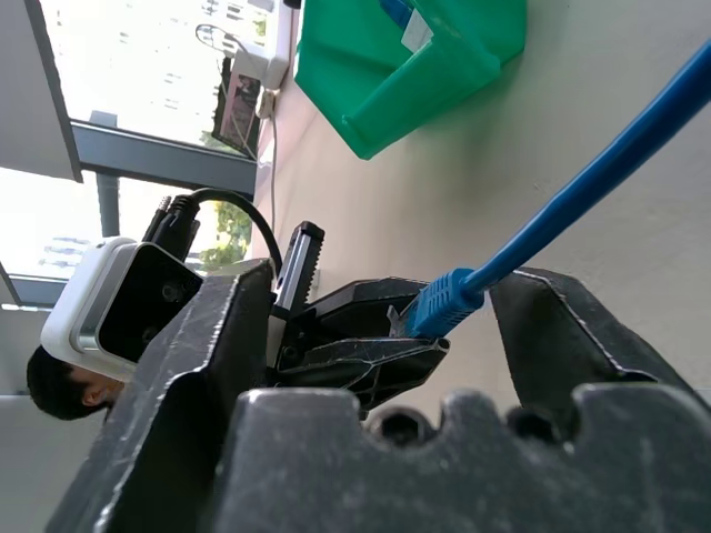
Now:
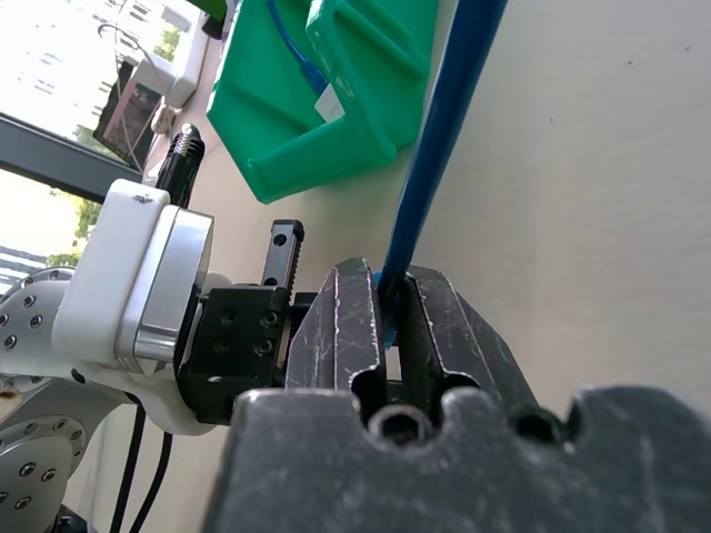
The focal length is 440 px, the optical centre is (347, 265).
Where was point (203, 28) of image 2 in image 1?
[285, 1]
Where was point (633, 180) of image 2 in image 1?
out of view
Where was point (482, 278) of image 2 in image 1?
[631, 191]
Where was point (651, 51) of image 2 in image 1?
out of view
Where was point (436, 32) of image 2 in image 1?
out of view
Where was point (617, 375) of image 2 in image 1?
out of view
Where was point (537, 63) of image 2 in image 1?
out of view
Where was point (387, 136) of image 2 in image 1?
[486, 48]
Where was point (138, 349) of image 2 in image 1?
moved
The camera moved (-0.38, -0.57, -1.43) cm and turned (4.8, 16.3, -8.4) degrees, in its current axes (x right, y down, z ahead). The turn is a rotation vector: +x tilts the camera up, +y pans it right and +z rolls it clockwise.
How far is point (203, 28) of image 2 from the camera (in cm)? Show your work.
In image 1: (285, 1)
Lens distortion: small
Without the rotation = (285, 1) rotated by (-4.8, -16.3, 8.4) degrees = (194, 17)
Parallax in y = 17 - 28 = -11 px
Pixels from centre = 17 - 265 = -248 px
Depth = (focal length · move down - pixels from centre · move ahead) / parallax = (440 · (-0.57) - (-248) · (-1.43)) / (-11) = (-250.8 - 354.64) / (-11) = -605.44 / (-11) = 55.0 cm
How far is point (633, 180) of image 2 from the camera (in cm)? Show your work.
In image 1: out of view, so can't triangulate
Depth ≈ 14.1 cm
